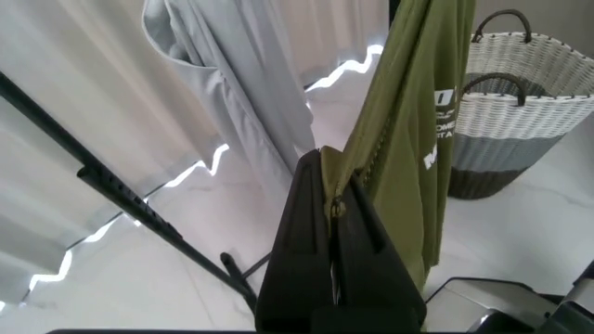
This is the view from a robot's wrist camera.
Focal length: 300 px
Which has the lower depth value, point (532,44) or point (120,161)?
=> point (532,44)
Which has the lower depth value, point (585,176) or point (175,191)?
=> point (585,176)
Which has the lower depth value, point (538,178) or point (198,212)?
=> point (538,178)
